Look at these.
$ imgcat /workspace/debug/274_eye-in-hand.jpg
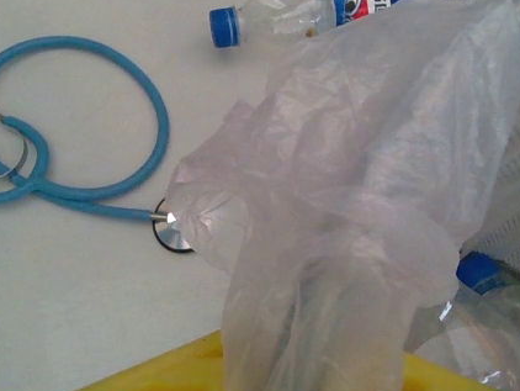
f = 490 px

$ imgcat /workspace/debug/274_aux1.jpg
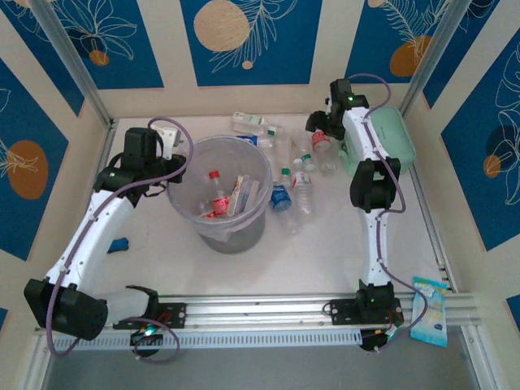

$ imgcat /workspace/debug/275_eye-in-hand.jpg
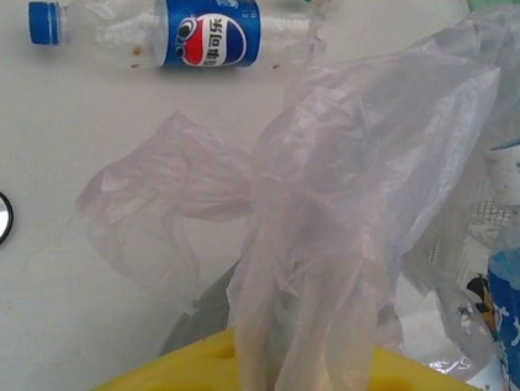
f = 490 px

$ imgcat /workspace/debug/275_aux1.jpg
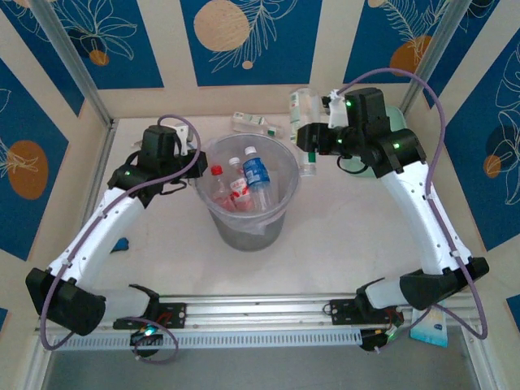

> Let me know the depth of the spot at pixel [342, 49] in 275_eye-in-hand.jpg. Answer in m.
Approximately 0.487 m.
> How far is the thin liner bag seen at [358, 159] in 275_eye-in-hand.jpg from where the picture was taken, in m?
About 0.084 m.
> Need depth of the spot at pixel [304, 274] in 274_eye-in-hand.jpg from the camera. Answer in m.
About 0.070 m.
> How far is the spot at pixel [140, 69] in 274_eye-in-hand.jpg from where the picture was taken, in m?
Depth: 0.399 m.
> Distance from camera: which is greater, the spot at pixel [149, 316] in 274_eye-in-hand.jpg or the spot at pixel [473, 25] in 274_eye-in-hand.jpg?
The spot at pixel [149, 316] in 274_eye-in-hand.jpg is farther.
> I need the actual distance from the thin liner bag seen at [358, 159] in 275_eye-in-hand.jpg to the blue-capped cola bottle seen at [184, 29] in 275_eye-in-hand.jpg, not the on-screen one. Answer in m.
That's roughly 0.312 m.
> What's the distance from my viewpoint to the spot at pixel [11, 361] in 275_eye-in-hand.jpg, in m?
It's roughly 0.304 m from the lens.
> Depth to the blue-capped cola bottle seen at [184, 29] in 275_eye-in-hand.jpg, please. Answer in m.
Somewhere near 0.362 m.
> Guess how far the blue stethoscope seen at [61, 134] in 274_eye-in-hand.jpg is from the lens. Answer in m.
It's about 0.376 m away.
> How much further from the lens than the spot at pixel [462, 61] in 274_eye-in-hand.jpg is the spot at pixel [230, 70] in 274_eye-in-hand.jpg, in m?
Roughly 0.314 m farther from the camera.
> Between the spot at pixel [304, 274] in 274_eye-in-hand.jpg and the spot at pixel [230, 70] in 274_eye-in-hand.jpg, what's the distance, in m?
~0.354 m
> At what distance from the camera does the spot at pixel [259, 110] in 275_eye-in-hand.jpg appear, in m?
0.428 m from the camera.
